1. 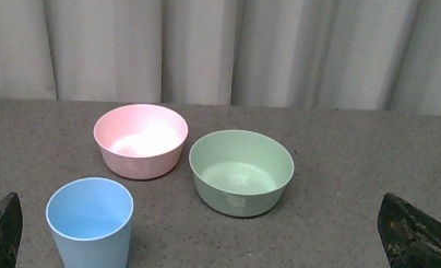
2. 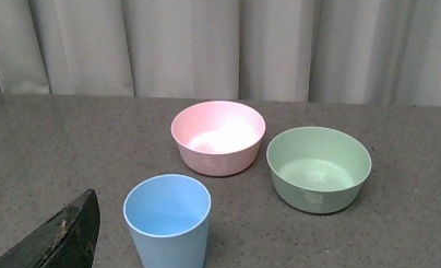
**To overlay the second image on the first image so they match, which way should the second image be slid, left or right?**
Left

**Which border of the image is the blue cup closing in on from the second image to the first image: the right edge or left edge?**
Left edge

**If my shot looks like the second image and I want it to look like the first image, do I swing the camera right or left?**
Right

